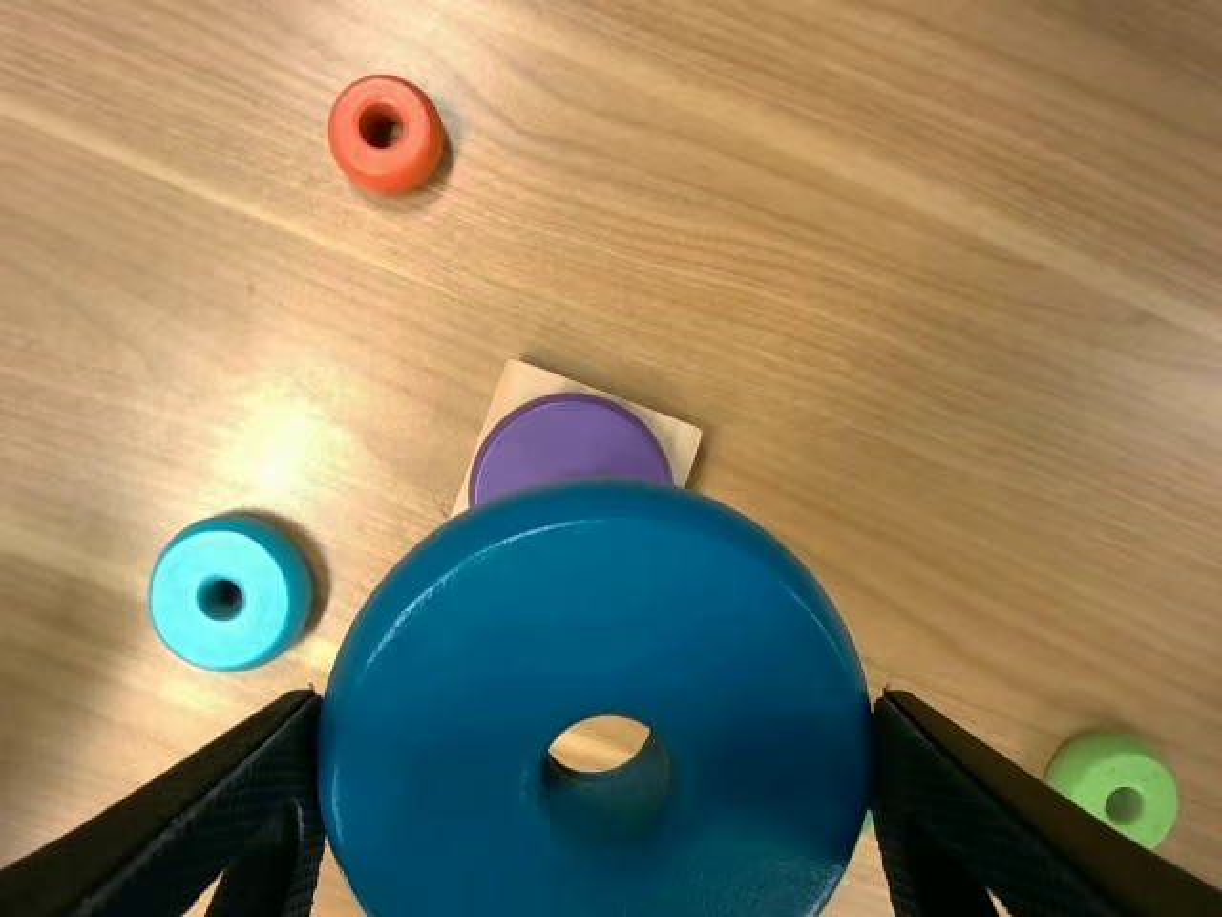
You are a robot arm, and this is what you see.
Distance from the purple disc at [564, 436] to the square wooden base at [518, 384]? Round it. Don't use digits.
three centimetres

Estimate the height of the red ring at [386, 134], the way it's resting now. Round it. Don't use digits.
two centimetres

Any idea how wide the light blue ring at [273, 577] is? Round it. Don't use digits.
six centimetres

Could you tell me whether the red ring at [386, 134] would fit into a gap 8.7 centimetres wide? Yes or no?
yes

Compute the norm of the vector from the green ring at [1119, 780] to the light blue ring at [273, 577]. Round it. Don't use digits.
thirty-seven centimetres

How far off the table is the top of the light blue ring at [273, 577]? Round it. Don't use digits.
two centimetres

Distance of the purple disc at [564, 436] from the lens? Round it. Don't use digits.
twenty-seven centimetres

